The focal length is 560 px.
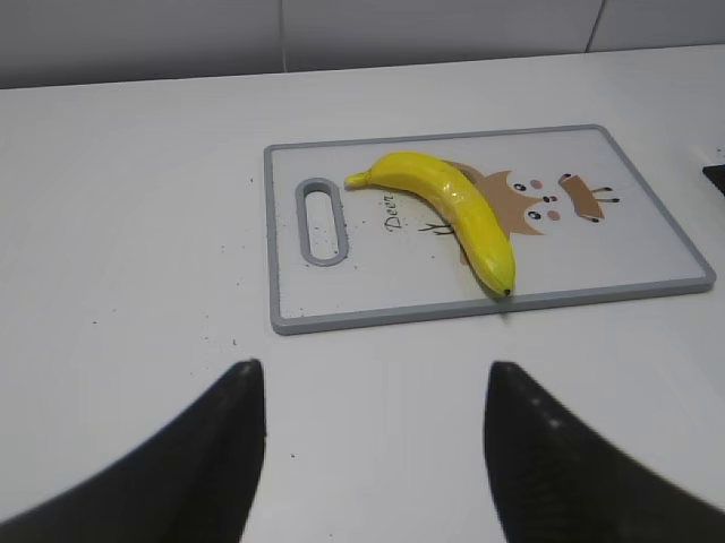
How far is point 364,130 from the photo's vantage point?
57.9cm

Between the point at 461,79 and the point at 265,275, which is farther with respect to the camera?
the point at 461,79

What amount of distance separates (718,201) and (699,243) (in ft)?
0.23

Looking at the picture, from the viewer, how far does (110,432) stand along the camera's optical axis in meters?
0.35

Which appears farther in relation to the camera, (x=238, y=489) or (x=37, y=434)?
(x=37, y=434)

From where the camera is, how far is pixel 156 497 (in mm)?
70

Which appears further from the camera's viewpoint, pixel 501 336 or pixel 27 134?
pixel 27 134

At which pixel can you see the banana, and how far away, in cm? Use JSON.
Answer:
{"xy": [453, 208], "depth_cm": 45.8}

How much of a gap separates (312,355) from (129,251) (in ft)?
0.59

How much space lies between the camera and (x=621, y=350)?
408 mm

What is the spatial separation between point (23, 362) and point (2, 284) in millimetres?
79

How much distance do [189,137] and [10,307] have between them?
0.754 feet

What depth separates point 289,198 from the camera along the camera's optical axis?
498 mm

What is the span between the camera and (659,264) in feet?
1.51

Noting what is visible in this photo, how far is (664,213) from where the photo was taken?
501mm

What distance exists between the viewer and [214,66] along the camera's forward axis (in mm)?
673

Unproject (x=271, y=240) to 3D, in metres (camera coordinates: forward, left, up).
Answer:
(0.462, 0.076, 0.009)

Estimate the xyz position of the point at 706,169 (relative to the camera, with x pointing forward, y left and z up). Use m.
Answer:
(0.550, -0.336, 0.081)
